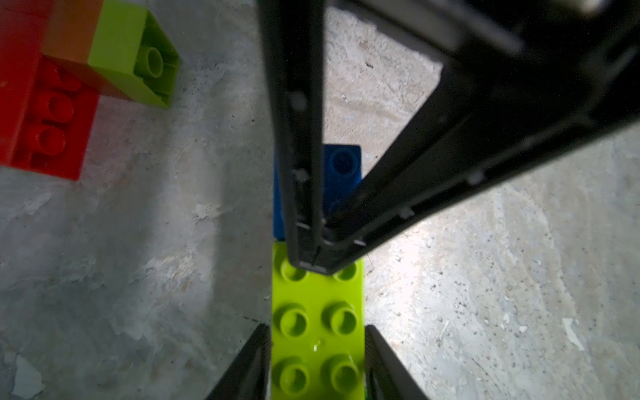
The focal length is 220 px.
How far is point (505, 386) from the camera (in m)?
0.14
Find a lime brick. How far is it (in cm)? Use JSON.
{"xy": [318, 343], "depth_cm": 7.7}
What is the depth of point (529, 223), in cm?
14.9
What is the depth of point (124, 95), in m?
0.12
